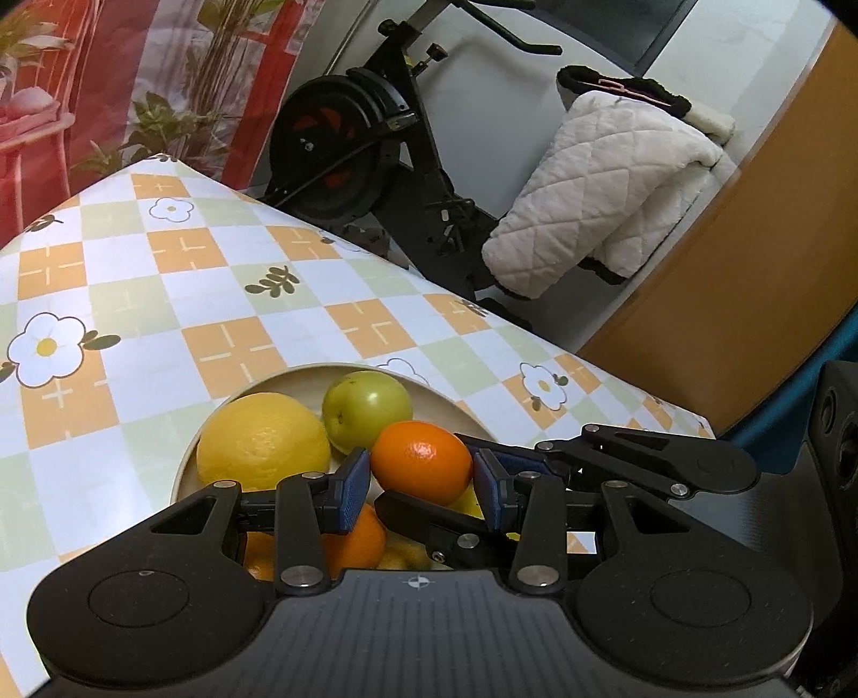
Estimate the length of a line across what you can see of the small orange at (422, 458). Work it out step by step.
Physical size ~ 2.9 cm
Endpoints: (412, 495), (432, 424)
Size in pixels = sqrt((432 - 412)**2 + (495 - 424)**2) = 74 px
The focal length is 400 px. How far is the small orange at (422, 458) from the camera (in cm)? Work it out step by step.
Distance = focal length * physical size / size in pixels = 400 * 2.9 / 74 = 15.7 cm
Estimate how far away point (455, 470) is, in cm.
14.7
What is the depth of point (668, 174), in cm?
55.3
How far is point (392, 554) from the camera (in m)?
0.162
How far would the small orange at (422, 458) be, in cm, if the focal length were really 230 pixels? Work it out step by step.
Distance = focal length * physical size / size in pixels = 230 * 2.9 / 74 = 9.0 cm
